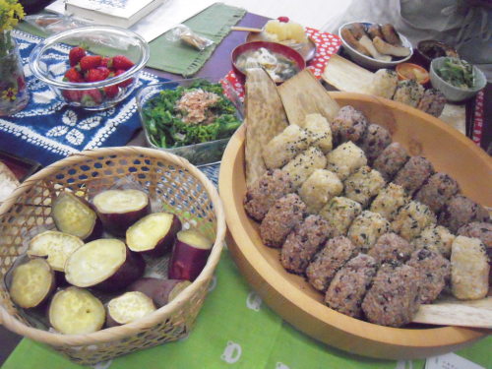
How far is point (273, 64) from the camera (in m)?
0.67
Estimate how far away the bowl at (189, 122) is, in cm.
61.6
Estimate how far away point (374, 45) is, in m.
0.77
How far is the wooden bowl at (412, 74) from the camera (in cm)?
75.4
